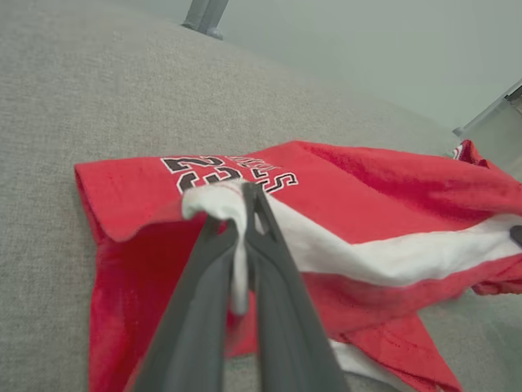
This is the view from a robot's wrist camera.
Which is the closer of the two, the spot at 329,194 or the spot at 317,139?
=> spot at 329,194
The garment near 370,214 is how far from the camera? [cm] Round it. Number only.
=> 19
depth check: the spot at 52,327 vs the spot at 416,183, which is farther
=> spot at 416,183
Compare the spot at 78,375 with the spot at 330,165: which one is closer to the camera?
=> spot at 78,375
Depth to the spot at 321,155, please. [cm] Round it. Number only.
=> 21
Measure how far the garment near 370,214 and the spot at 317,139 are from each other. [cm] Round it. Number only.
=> 13
